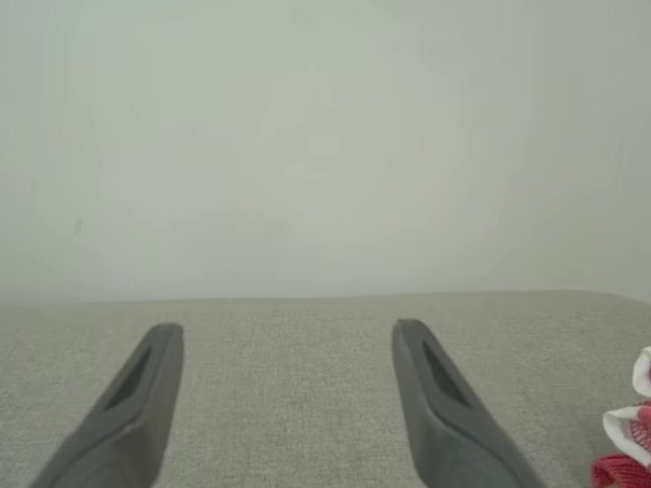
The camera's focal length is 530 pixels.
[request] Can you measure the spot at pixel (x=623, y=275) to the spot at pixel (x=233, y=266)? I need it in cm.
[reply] It comes to 40.9 centimetres.
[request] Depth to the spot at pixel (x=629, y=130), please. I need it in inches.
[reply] 20.0 inches from the camera.
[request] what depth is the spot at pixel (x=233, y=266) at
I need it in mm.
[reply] Depth: 530 millimetres.
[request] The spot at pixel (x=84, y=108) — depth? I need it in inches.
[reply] The camera is 18.5 inches from the spot at pixel (x=84, y=108).
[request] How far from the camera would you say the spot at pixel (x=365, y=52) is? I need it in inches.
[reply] I'd say 18.5 inches.
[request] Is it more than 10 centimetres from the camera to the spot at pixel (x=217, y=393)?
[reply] Yes.
